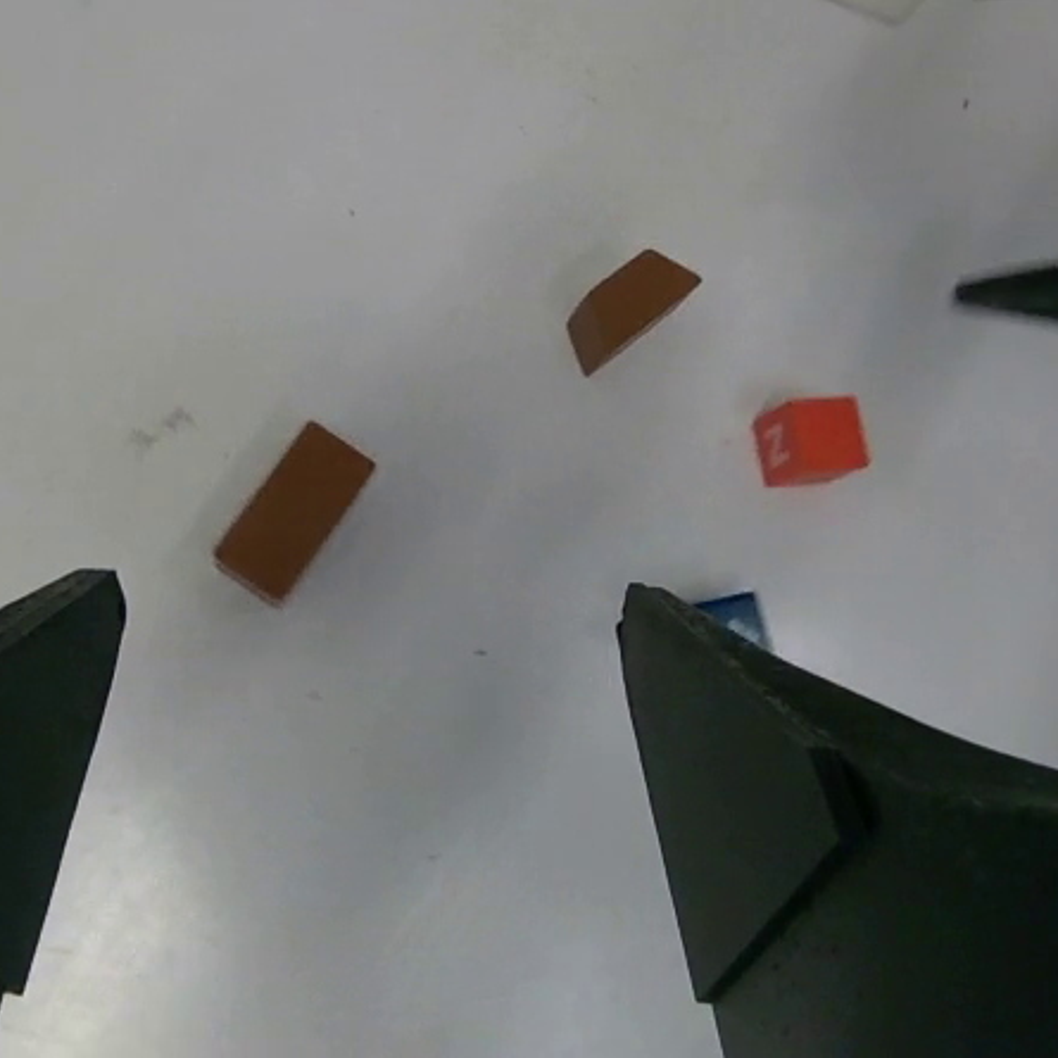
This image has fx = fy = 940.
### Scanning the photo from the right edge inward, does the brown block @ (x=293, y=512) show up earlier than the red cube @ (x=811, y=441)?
No.

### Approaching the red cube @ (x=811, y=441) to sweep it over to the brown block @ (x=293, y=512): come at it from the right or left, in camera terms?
Right.

